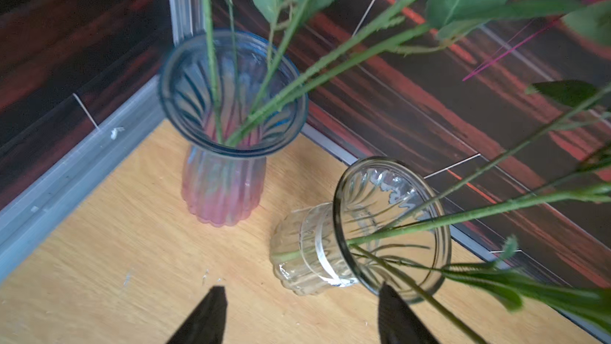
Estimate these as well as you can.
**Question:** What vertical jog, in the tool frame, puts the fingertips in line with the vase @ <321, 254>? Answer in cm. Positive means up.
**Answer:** -8.3

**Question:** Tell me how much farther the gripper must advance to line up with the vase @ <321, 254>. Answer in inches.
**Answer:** 3.8

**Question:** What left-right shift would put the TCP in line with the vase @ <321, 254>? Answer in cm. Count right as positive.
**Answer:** 2.2

